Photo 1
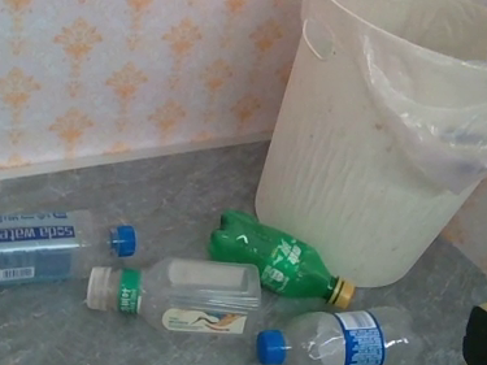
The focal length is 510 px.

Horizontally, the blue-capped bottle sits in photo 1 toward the left.
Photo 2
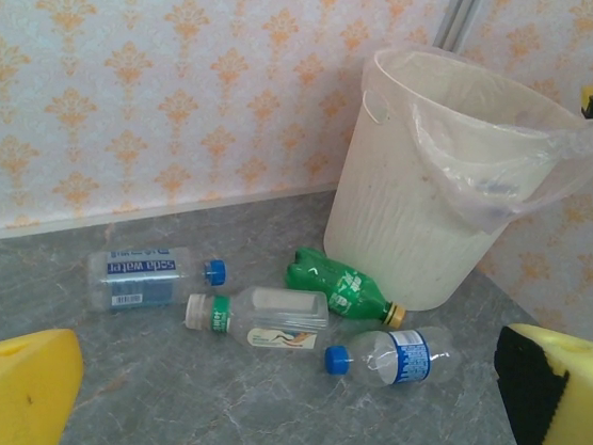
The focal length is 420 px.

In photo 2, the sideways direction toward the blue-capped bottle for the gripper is left.
